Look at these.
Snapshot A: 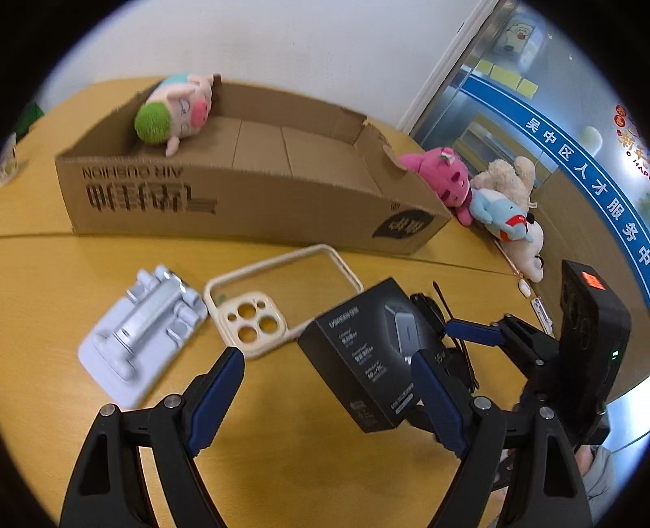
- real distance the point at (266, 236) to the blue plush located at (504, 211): 54.0 centimeters
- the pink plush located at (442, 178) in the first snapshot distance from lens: 47.5 centimeters
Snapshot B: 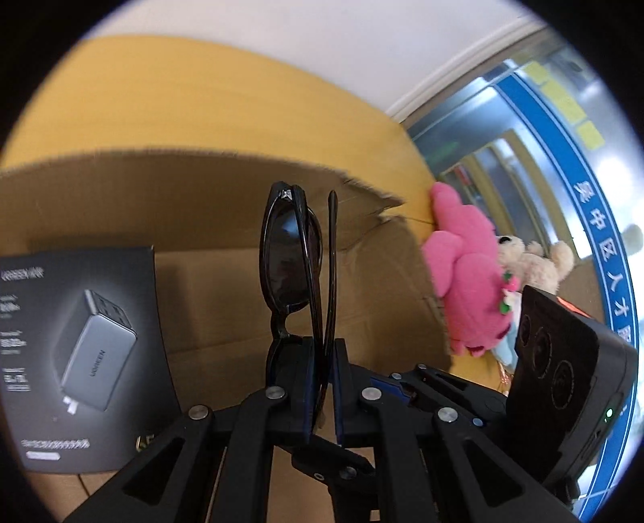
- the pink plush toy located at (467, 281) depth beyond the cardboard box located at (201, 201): 15.6 centimeters
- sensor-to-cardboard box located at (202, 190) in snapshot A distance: 17.7 centimeters
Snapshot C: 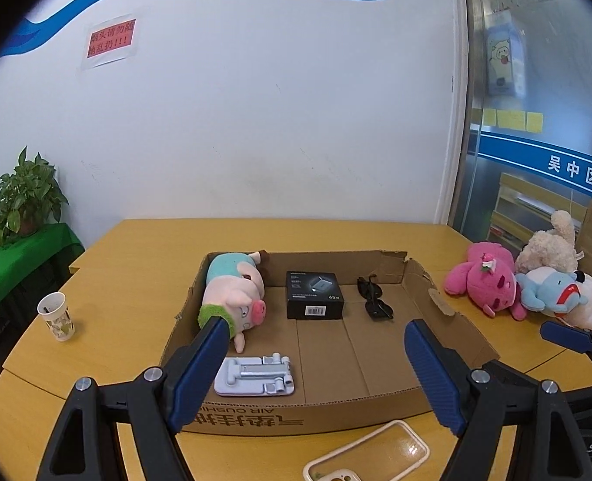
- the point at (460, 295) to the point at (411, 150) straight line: 61.9 centimeters
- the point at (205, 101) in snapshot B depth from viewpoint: 21.6 centimeters
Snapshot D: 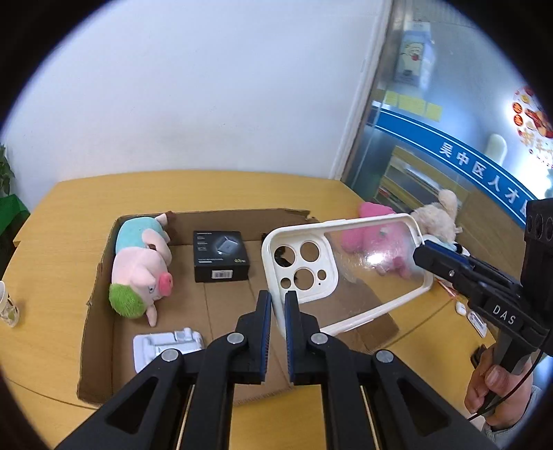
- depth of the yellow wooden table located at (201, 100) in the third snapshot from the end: 21.4 centimeters
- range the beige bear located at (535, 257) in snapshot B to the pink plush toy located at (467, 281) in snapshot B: 21.8 centimeters
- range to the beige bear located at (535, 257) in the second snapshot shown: 33.5 centimeters
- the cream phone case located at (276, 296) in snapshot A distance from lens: 22.4 centimeters
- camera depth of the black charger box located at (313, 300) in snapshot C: 45.9 centimeters
